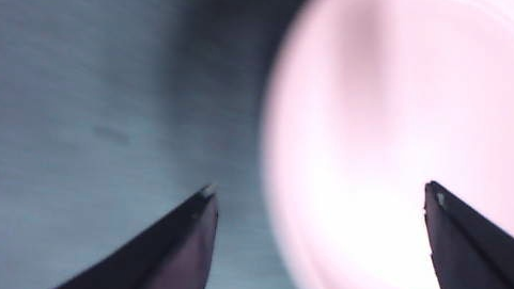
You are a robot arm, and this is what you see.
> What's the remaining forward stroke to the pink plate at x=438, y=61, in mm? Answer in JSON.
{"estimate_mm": 139}
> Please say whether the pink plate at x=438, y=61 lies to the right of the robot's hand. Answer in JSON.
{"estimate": true}
